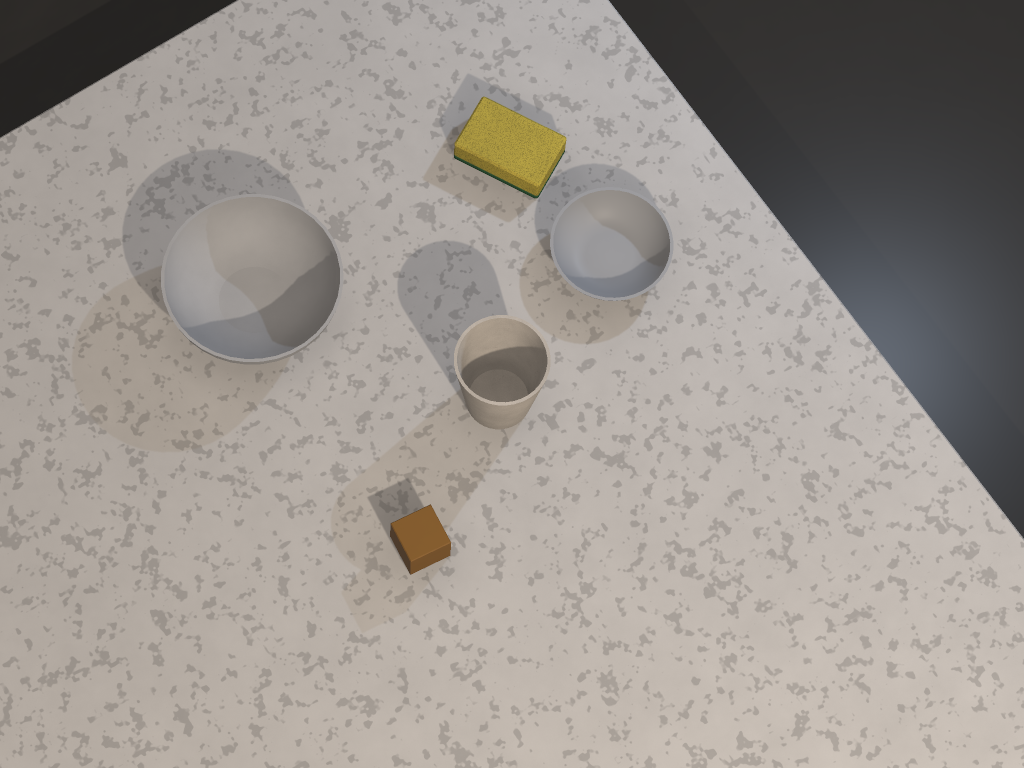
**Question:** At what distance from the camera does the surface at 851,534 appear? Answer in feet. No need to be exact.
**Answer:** 9 feet.

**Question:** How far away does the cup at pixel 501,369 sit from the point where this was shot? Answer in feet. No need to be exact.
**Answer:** 9 feet.

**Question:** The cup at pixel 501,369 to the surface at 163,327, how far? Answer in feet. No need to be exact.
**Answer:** 1 foot.

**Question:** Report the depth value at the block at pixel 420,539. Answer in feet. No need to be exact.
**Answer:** 9 feet.

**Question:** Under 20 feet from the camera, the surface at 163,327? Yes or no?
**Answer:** Yes.

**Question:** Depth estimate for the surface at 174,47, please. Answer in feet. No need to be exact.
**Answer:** 10 feet.

